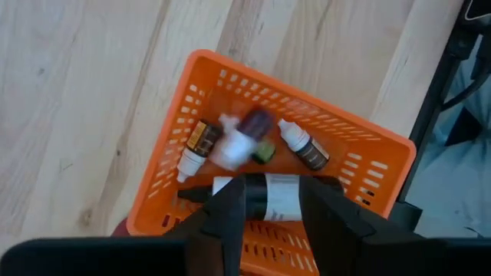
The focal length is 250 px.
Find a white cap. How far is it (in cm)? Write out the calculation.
Pixel: (295, 136)
Opposite edges: (279, 121), (304, 146)
Apparent size = √((304 − 279)² + (146 − 121)²) = 35 px
True size ≈ 2.7 cm
Depth = focal length × true size / apparent size = 250 × 2.7 / 35 = 19.3 cm
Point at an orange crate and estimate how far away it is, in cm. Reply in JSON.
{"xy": [222, 87], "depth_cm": 17.9}
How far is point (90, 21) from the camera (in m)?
0.17
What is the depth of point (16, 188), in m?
0.18
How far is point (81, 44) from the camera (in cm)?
17.3
